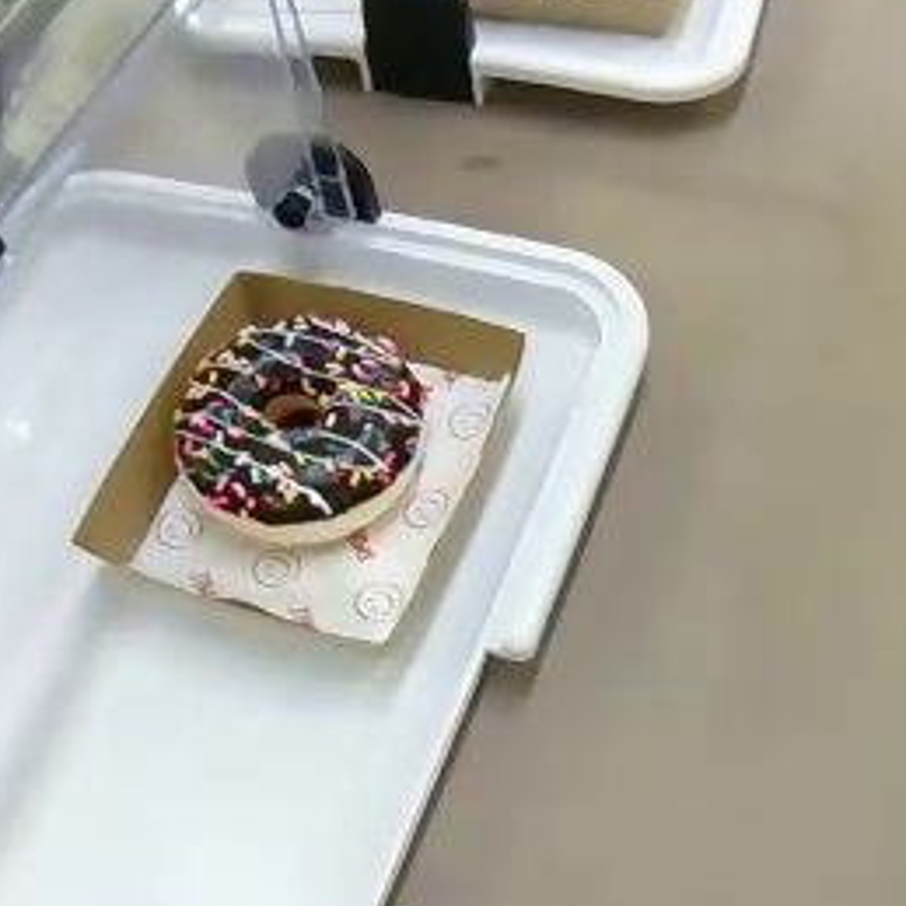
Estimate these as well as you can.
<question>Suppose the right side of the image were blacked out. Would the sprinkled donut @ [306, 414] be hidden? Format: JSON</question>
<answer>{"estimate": "no"}</answer>
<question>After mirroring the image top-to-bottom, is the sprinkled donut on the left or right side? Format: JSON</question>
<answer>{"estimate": "left"}</answer>
